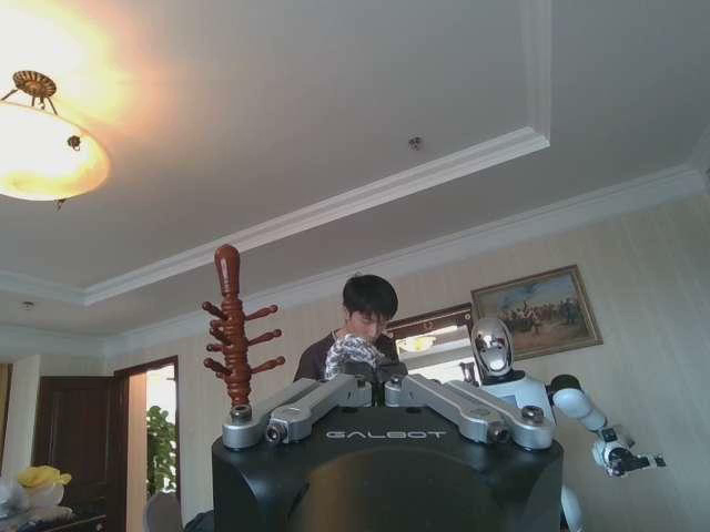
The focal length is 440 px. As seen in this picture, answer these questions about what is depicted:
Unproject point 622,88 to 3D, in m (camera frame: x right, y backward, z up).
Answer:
(1.402, -2.213, 0.934)

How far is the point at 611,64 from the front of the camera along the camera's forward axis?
2.040 m

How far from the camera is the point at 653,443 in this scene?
2828 mm

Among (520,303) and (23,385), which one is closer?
(520,303)

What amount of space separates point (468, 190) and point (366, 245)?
0.998 metres

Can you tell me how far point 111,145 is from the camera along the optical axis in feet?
7.234

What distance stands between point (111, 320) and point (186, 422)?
51.90 inches

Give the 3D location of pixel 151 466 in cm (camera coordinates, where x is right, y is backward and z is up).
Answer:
(-219.8, -477.4, -218.0)

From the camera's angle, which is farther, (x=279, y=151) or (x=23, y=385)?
(x=23, y=385)

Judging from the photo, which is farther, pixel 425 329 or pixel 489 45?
pixel 425 329

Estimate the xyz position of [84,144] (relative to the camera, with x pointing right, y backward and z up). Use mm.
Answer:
(-990, -1608, 467)

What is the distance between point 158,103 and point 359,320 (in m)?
1.403

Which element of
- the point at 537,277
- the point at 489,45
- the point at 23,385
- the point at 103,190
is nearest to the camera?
the point at 489,45

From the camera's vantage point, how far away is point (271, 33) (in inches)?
68.83

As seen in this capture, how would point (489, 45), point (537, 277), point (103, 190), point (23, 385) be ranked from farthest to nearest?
point (23, 385)
point (537, 277)
point (103, 190)
point (489, 45)

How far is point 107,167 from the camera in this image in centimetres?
175.4

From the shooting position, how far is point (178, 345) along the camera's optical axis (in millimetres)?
4684

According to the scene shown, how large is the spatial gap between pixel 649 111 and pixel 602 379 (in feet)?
5.837

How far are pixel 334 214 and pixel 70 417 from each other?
3541 millimetres

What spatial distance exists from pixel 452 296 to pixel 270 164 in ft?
6.181

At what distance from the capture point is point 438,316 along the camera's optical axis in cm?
355.7

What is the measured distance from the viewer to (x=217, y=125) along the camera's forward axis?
219.4 cm

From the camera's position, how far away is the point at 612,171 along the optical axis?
10.032ft
